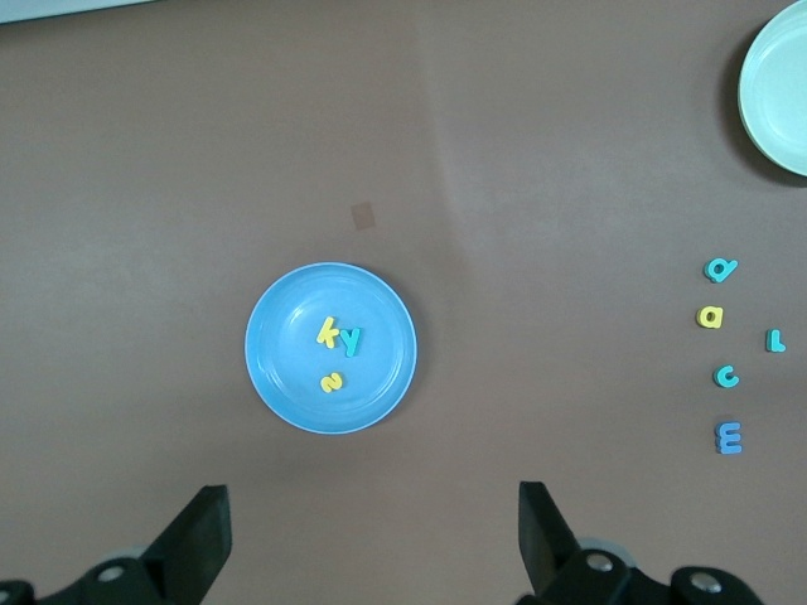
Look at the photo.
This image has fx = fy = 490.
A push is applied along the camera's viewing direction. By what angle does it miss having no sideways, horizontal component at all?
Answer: About 4 degrees
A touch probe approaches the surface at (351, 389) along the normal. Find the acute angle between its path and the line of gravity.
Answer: About 2 degrees
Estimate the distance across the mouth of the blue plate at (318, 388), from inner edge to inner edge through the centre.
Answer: About 18.5 centimeters
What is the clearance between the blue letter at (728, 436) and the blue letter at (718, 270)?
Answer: About 16.2 centimeters
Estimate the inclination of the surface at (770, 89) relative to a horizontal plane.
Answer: About 1 degree
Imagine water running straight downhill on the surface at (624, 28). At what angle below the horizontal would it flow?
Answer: About 0 degrees
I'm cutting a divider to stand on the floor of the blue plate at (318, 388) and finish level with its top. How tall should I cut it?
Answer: About 1.7 centimeters
